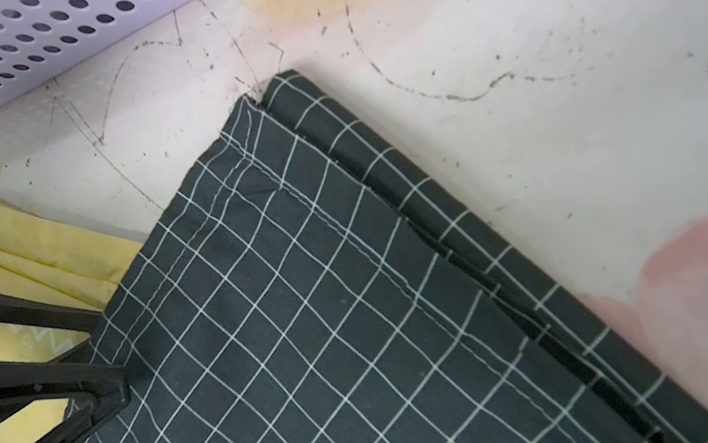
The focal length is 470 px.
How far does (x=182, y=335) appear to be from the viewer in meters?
0.205

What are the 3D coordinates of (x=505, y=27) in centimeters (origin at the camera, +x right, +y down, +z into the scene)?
(5.2, -6.3, 18.2)

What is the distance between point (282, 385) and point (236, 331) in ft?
0.098

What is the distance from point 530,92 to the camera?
0.176 metres

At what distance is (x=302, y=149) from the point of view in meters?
0.187

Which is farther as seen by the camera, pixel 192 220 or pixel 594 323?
pixel 192 220

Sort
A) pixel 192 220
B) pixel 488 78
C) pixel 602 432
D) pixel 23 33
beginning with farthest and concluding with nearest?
pixel 23 33 → pixel 192 220 → pixel 488 78 → pixel 602 432

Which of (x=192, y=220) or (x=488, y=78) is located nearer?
(x=488, y=78)

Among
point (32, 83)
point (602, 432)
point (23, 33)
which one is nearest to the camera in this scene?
point (602, 432)

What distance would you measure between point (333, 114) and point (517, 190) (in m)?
0.072

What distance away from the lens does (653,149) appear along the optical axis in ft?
0.526

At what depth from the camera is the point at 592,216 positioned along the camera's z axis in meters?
0.165

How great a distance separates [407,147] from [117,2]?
15.9 centimetres

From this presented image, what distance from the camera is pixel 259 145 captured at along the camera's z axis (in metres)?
0.195

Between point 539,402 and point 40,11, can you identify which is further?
point 40,11

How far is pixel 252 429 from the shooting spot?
192 millimetres

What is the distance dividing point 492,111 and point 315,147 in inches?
2.55

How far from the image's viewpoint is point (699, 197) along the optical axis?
0.507 ft

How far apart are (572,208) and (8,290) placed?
278mm

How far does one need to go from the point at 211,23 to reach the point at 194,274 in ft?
0.389

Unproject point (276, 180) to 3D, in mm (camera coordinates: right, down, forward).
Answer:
(-33, -15, 193)

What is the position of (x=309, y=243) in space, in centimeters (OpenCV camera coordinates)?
(-1.9, 0.8, 18.9)

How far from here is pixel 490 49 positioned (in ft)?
0.601
